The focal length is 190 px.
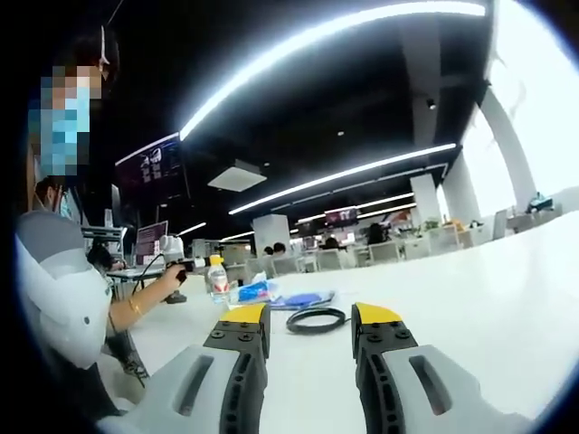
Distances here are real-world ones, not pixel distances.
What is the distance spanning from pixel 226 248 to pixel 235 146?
3013mm

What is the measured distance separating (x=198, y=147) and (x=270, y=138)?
1.320 metres

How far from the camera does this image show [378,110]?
2667mm

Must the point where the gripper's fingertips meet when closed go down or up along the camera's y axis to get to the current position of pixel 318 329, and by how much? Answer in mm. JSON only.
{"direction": "down", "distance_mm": 157}

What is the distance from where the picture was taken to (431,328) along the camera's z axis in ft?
0.768

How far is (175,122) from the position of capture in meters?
2.000

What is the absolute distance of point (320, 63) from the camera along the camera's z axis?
1.763 metres

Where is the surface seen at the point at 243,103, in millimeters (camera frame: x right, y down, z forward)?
(-880, -1644, 2225)

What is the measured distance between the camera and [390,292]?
514 millimetres

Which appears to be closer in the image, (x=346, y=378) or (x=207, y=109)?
(x=346, y=378)

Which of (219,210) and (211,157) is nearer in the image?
(211,157)

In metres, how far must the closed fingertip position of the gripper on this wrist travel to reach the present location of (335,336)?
0.240

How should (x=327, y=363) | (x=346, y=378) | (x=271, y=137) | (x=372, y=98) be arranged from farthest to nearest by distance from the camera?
(x=271, y=137) > (x=372, y=98) > (x=327, y=363) > (x=346, y=378)

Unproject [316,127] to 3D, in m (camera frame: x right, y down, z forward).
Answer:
(0.159, -1.597, 2.997)

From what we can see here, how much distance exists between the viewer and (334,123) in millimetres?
2960

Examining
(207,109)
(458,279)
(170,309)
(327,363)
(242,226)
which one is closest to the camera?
(327,363)

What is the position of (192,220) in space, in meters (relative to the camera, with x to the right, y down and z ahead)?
(-3.471, -0.031, 5.111)

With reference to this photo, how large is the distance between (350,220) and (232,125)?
2.801m

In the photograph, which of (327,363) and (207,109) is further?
(207,109)

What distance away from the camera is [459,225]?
93.50 inches

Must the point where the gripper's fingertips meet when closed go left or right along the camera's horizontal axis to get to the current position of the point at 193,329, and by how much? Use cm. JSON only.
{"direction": "left", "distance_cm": 29.2}

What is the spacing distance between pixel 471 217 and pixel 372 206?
2862 millimetres

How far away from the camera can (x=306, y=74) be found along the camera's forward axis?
75.65 inches

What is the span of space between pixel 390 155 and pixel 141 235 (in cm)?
467.1

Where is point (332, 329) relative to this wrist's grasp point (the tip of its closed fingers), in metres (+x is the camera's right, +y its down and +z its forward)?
(0.040, 0.163, 0.215)

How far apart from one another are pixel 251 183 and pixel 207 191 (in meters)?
1.278

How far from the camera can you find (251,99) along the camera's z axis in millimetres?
2195
